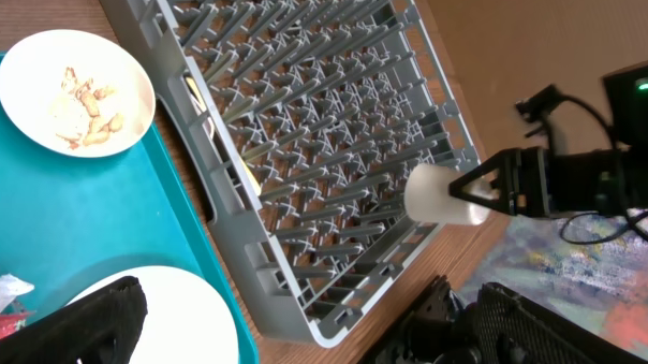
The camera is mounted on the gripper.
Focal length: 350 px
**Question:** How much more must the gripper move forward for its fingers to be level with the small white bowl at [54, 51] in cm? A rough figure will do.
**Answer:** About 27 cm.

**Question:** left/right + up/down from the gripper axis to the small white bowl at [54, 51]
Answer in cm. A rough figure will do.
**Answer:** 24 cm left and 3 cm up.

